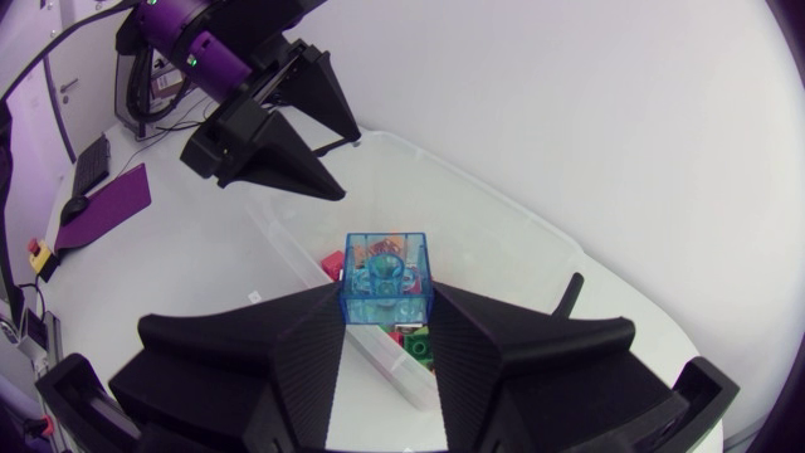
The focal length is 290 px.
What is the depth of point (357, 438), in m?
0.233
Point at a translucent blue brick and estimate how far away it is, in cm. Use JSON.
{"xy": [386, 285], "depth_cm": 10.1}
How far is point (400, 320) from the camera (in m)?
0.099
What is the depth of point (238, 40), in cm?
12.0
